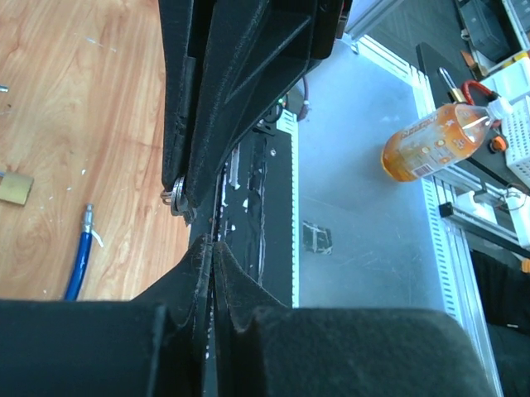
If the gripper travels 9 centimeters the way it's pointing, do its fingertips stop short of the point level with the brass padlock?
Yes
In this photo, is the gripper on the right or the left side of the brass padlock?
right
